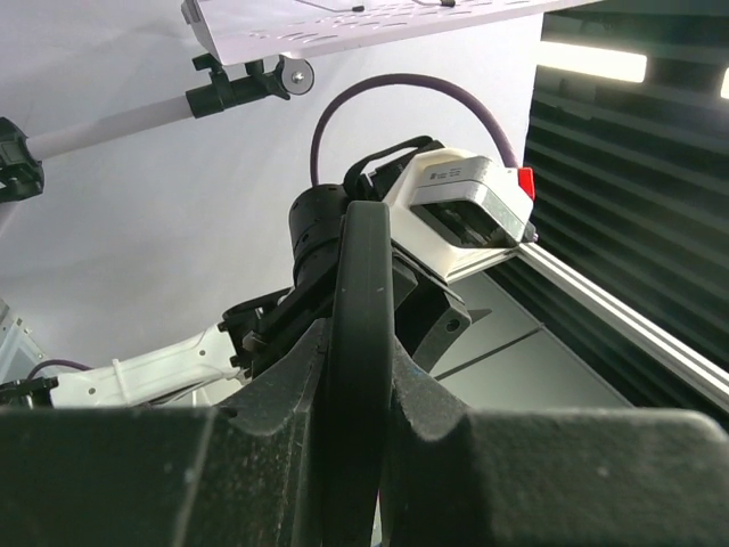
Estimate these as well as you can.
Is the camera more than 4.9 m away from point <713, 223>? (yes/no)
no
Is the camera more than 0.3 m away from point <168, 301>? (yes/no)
yes
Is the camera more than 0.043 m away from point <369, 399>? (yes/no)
yes
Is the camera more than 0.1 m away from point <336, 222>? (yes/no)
yes
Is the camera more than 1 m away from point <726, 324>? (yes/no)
yes
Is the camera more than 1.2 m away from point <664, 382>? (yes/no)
yes
